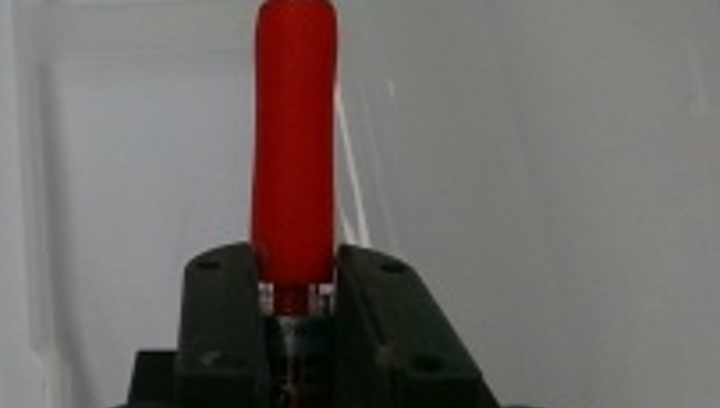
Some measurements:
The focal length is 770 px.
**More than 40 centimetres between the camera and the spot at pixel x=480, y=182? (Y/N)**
N

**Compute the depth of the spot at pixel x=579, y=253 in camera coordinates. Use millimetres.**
184 millimetres

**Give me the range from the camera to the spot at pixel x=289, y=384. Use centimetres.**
8.5 centimetres

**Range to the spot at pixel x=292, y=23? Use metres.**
0.098 metres

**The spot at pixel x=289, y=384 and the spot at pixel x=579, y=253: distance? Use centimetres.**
11.3 centimetres

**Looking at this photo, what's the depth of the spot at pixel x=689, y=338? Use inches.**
6.7 inches

